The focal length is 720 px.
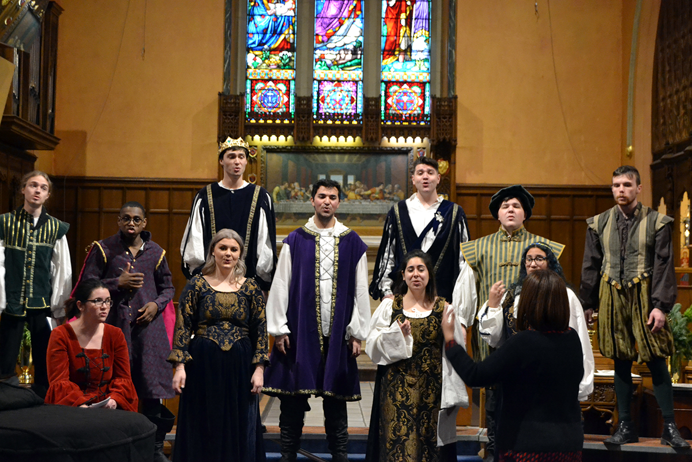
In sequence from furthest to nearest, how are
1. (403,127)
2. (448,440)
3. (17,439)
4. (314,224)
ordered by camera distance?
(403,127), (314,224), (448,440), (17,439)

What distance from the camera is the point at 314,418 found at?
515 cm

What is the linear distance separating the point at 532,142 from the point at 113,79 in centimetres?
558

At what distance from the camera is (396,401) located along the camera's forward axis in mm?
3158

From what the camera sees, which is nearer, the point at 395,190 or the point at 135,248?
the point at 135,248

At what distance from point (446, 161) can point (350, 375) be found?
6.17 m

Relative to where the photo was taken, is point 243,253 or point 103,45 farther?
point 103,45

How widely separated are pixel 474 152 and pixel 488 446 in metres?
6.36

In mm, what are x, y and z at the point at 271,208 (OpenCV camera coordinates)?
(-401, -120, 3881)

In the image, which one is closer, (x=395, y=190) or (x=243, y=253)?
(x=243, y=253)

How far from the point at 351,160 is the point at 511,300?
6.43m

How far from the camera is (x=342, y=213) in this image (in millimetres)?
9438

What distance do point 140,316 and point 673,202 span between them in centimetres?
642

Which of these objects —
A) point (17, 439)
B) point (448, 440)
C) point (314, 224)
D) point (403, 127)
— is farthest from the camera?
point (403, 127)

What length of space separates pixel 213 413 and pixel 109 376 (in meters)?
0.53

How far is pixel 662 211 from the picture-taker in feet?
26.9

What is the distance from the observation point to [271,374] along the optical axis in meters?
3.50

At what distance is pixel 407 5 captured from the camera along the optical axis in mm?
9695

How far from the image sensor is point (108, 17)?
374 inches

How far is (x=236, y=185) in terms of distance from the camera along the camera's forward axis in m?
3.89

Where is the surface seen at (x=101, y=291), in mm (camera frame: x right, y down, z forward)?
(-1105, 275, 3244)

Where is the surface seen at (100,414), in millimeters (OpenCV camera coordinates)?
(-870, 650, 2535)

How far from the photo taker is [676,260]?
777 cm
